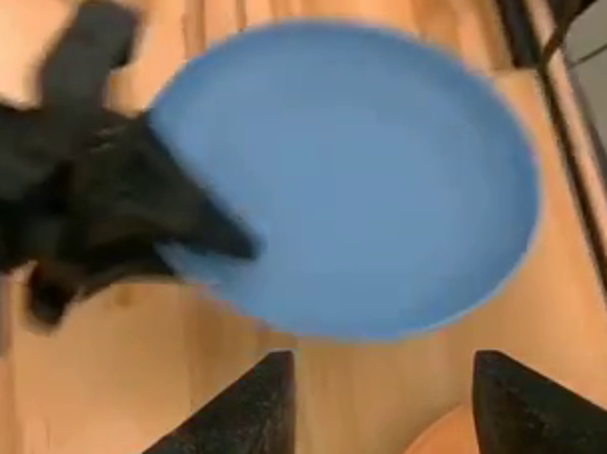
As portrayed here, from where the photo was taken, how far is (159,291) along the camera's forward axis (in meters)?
0.451

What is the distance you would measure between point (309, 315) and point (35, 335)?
0.811 ft

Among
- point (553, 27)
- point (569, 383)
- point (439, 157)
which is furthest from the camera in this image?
point (553, 27)

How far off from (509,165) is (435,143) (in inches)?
1.52

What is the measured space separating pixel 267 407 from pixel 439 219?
0.244 meters

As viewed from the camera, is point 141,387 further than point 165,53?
No

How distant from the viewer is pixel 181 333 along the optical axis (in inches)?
17.33

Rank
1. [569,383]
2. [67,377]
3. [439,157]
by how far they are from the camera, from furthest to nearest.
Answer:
1. [67,377]
2. [569,383]
3. [439,157]

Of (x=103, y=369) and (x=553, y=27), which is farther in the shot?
(x=553, y=27)

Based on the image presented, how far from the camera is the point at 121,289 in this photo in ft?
1.485

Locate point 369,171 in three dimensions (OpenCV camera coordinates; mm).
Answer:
(33, -28, 324)

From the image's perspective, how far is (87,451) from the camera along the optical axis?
41.4 centimetres

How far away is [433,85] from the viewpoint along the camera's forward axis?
332 millimetres

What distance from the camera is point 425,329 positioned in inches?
10.88

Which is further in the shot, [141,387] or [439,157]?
[141,387]

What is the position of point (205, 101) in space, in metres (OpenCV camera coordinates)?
(-0.047, -0.060, 0.317)

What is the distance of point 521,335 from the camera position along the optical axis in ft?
1.284

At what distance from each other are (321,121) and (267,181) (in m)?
0.043

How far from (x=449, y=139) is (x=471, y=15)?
24.6 centimetres

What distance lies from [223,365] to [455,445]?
164mm

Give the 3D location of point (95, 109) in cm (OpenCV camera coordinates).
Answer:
(-7.7, -4.3, 24.5)

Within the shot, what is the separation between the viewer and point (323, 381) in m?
0.384

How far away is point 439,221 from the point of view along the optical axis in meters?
0.313
